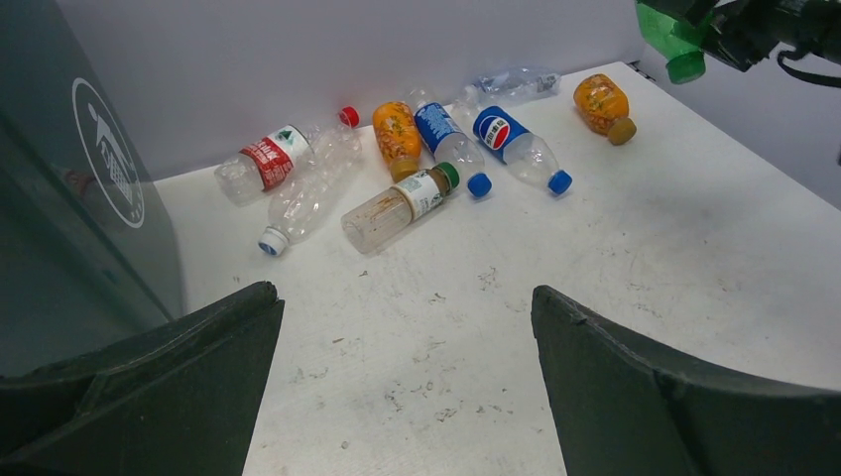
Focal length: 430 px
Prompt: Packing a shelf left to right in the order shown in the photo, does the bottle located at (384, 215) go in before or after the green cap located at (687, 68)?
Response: before

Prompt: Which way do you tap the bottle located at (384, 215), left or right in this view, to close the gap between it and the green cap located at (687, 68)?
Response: right

